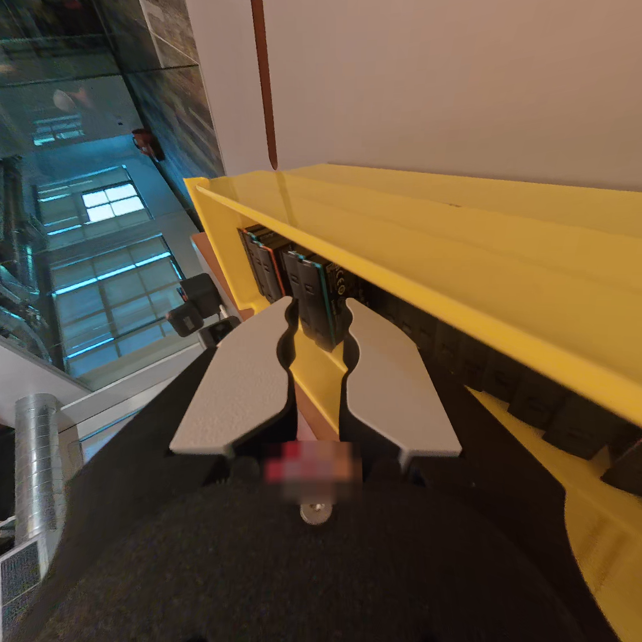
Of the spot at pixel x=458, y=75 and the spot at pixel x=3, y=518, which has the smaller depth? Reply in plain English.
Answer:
The spot at pixel x=458, y=75 is closer to the camera.
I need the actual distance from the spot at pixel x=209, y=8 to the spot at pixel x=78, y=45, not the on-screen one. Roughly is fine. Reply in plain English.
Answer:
I'd say 578 cm.
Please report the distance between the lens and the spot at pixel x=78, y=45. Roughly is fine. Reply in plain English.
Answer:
Around 364 cm.
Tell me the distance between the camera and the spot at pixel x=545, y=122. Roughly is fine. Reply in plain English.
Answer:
Looks like 10 cm.
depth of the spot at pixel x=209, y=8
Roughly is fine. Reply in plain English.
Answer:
Looks like 25 cm.
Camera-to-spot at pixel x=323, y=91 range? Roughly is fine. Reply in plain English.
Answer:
Its depth is about 18 cm.
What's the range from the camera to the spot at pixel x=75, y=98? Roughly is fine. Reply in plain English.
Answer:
Looks like 419 cm.
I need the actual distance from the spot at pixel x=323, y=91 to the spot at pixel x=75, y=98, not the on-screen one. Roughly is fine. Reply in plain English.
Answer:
Just about 645 cm.
